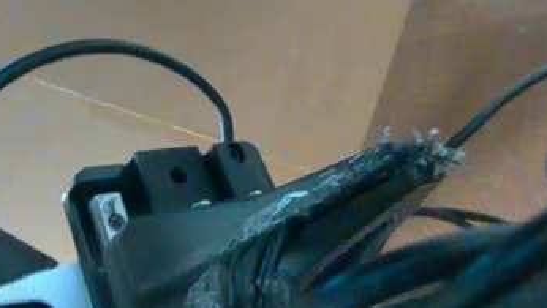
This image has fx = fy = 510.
Q: Tell me the distance between the camera and the spot at (490,210).
A: around 51.7 cm
Q: Which object has the greater depth, the spot at (339,228) or the spot at (358,48)?
A: the spot at (358,48)
Q: Is the spot at (253,285) more distant from the camera than 4 cm? Return a boolean.
A: true
Q: how far away is the spot at (206,195) from the spot at (498,35)
A: around 52.4 cm
Q: I'd like the distance from the camera to the spot at (511,199).
A: around 49.3 cm
Q: What's the distance to the spot at (498,35) from the camera position?
A: around 59.5 cm
Q: Does the gap between the lens and the spot at (206,195) exceed 10 cm? Return a boolean.
A: true
